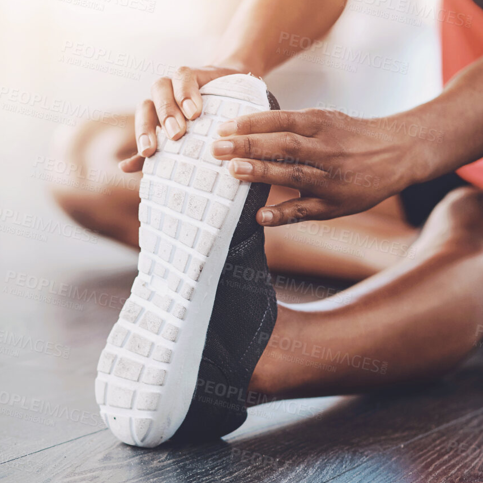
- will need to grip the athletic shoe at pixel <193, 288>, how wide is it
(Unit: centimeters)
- approx. 9.8 cm
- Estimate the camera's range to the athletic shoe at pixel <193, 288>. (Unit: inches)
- approx. 30.9 in
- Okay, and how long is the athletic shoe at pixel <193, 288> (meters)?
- approx. 0.259 m
